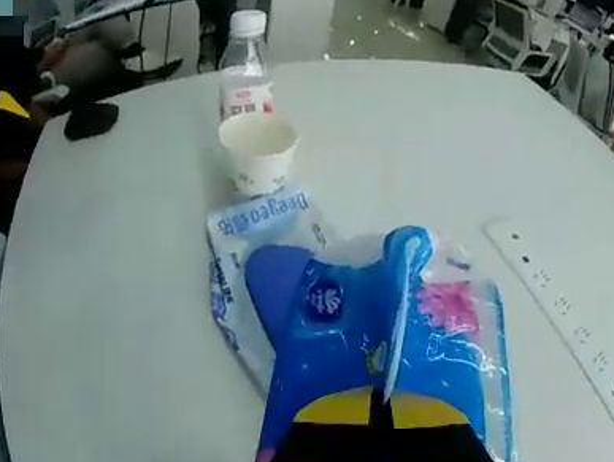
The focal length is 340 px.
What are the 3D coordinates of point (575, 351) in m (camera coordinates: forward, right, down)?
(0.248, 0.270, 0.127)

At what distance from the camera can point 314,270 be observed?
0.154m

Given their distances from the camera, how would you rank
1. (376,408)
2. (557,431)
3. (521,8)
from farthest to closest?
(521,8) > (557,431) > (376,408)

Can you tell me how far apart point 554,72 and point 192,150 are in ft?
9.964

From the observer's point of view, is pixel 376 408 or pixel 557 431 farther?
pixel 557 431

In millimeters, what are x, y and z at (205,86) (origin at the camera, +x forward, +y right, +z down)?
(503, -177, -234)

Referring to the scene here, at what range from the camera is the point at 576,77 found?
3.563 ft

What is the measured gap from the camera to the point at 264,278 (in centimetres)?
27.7

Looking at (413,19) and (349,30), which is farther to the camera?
(413,19)

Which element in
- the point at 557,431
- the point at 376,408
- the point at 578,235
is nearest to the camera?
the point at 376,408

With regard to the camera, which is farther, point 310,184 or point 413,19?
point 413,19

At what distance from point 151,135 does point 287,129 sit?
23.3 centimetres

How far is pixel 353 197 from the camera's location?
1.190 ft

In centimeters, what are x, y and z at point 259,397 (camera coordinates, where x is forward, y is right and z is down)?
(22.7, -4.0, 12.1)

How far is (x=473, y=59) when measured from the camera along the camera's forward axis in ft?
8.591

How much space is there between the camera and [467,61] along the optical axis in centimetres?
268.7

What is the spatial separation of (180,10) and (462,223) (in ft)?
5.866

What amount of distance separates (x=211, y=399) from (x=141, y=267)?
13.9 centimetres

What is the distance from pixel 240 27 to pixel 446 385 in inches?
11.85

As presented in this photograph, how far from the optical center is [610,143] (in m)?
1.011

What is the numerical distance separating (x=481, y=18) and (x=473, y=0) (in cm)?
21.8

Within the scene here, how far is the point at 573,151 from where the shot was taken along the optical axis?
507 mm

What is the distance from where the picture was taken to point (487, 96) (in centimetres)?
59.3
